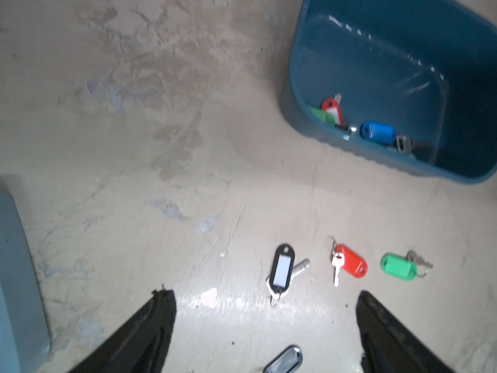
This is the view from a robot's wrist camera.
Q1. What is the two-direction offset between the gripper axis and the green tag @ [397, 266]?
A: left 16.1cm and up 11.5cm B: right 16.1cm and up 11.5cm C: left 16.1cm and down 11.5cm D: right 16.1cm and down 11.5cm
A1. D

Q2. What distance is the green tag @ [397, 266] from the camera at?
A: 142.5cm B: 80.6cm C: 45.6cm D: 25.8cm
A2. D

